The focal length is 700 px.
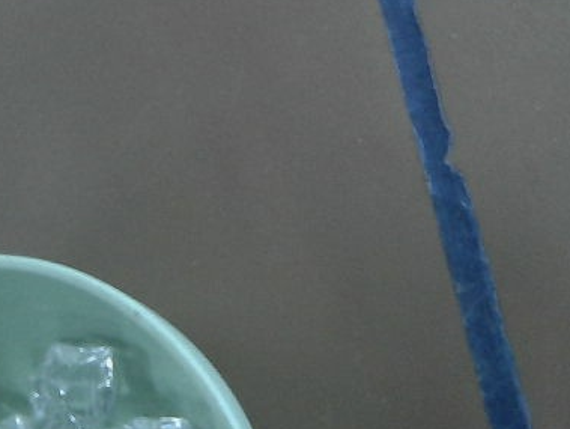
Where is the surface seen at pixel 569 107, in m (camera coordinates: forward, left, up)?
(0.187, -0.075, 0.028)

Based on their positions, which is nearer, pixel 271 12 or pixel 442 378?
pixel 442 378

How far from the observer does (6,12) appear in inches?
8.98

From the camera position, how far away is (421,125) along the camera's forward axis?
0.639 ft

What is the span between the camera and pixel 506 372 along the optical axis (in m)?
0.184

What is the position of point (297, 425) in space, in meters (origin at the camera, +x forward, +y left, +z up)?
(0.194, -0.003, -0.057)

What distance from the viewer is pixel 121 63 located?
217 millimetres

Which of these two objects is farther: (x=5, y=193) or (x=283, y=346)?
(x=5, y=193)

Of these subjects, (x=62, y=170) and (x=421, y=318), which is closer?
(x=421, y=318)

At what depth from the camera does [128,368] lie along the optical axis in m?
0.193

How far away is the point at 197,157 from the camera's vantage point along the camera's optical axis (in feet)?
0.681

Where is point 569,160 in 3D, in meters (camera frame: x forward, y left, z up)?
(0.186, -0.074, 0.014)

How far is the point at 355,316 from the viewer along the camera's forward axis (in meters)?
0.193

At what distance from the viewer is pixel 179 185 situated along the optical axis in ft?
0.682

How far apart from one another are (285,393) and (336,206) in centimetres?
5.3

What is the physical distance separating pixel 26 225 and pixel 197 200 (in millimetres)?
58

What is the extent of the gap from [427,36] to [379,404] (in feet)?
0.334

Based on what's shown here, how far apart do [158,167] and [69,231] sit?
3.5cm

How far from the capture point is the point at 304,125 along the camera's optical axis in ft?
0.662

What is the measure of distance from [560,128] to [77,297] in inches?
5.13

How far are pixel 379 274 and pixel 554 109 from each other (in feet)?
0.210
